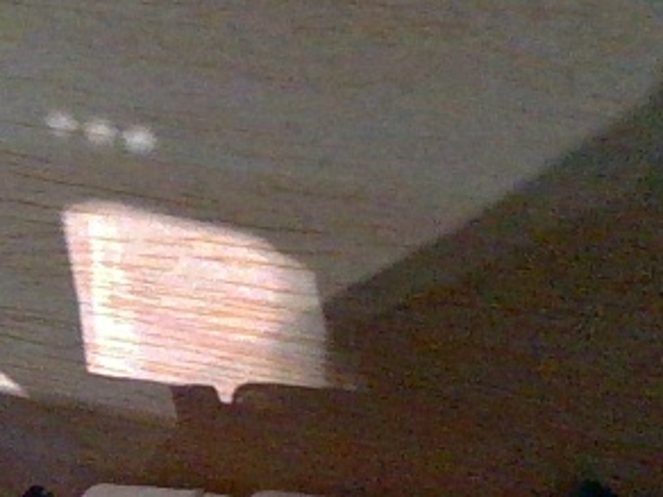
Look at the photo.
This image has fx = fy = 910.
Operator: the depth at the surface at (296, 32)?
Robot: Roughly 8.3 centimetres from the viewpoint.
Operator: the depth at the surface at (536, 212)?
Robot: Roughly 8.6 centimetres from the viewpoint.
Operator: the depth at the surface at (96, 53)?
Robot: Roughly 8.7 centimetres from the viewpoint.
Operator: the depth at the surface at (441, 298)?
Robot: Roughly 9.2 centimetres from the viewpoint.
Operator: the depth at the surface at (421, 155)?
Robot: Roughly 8.6 centimetres from the viewpoint.
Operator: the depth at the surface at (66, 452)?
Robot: Roughly 11.4 centimetres from the viewpoint.
